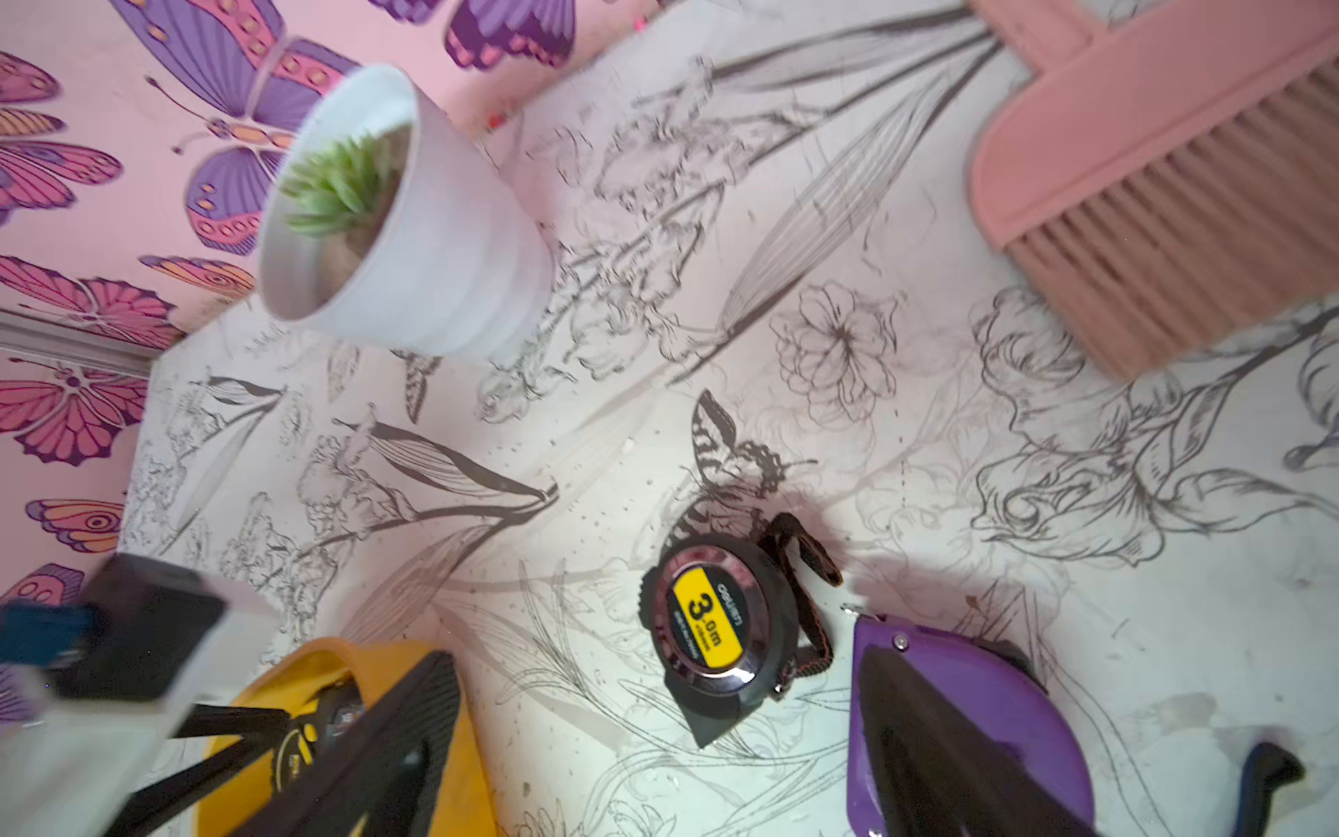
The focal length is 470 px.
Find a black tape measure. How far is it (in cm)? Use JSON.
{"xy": [727, 608], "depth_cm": 17.8}
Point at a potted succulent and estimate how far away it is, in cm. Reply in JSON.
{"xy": [406, 257], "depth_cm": 20.7}
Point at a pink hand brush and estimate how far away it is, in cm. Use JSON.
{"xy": [1155, 169], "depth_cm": 16.7}
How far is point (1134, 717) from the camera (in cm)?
15.0
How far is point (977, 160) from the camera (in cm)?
19.8
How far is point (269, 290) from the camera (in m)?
0.242
